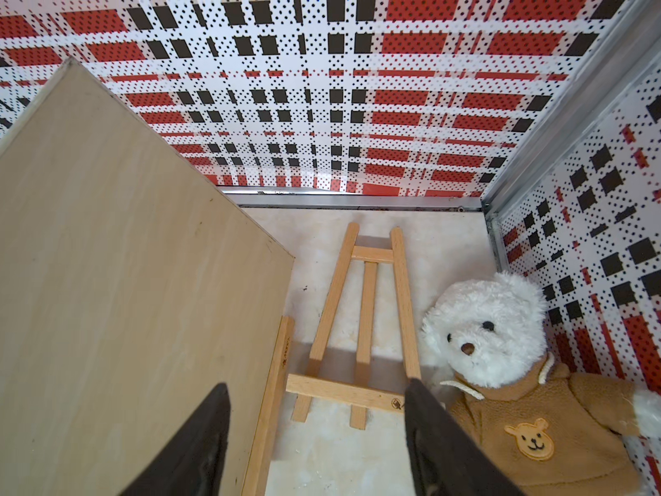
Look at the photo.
Question: Please report the distance between the fingertips and the bare easel @ (363, 325). Measure in millimetres.
Answer: 324 millimeters

